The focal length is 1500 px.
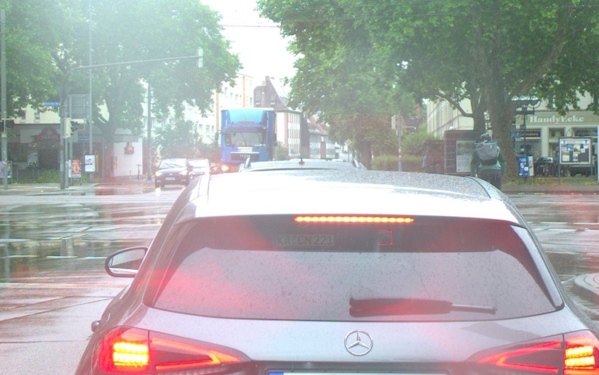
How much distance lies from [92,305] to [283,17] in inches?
2532

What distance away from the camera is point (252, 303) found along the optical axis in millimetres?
4270

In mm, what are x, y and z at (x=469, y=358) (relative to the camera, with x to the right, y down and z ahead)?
(468, 467, 4142)

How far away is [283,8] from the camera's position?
6625 cm

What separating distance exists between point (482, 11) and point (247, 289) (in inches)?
2548

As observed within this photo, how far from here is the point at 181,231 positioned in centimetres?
429

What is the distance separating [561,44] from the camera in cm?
7294

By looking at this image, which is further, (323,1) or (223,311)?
(323,1)

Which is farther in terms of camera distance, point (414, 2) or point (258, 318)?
point (414, 2)

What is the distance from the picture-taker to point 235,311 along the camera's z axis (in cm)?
423

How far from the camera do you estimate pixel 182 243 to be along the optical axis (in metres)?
4.35

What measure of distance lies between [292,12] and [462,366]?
60419 mm

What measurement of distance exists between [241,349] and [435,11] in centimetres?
6589

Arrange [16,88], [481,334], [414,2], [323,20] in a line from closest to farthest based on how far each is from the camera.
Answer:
[481,334] < [414,2] < [323,20] < [16,88]

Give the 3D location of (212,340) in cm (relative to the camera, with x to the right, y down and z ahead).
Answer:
(-24, 43, 424)

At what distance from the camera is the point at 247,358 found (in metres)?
4.26

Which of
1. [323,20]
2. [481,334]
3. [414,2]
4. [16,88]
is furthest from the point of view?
[16,88]

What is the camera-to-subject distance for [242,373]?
4160 millimetres

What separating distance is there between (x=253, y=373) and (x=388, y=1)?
58.1 metres

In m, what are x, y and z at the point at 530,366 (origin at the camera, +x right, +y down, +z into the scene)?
(0.65, 0.50, 4.24)

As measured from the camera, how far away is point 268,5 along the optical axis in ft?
224

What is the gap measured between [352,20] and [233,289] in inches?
2706

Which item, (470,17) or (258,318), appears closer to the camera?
(258,318)
